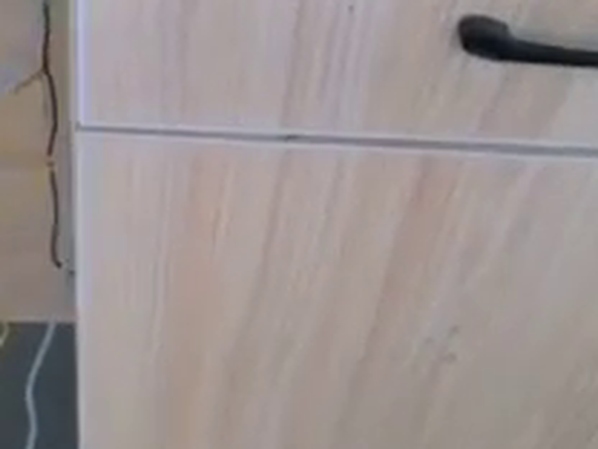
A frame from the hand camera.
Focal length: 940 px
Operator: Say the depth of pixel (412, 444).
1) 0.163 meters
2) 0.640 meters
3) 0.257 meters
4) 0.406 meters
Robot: 2
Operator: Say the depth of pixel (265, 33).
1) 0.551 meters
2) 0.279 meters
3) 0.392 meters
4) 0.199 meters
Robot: 3
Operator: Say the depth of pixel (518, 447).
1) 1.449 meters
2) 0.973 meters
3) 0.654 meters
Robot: 3
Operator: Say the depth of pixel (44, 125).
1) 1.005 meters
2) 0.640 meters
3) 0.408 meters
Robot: 1
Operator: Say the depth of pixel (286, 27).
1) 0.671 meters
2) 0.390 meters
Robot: 2
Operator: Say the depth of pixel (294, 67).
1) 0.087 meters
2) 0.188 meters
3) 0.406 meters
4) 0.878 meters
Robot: 3
